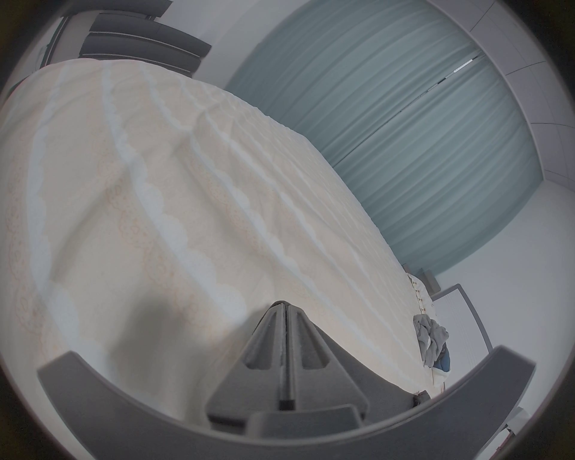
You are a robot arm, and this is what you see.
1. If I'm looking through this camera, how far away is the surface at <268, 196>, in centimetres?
19.0 cm
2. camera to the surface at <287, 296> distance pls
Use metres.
0.127 m
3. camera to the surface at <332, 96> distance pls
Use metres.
1.102 m
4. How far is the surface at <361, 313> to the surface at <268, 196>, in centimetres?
21.4 cm
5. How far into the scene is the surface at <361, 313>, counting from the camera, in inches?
7.9 in
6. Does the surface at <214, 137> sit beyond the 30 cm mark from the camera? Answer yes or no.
No
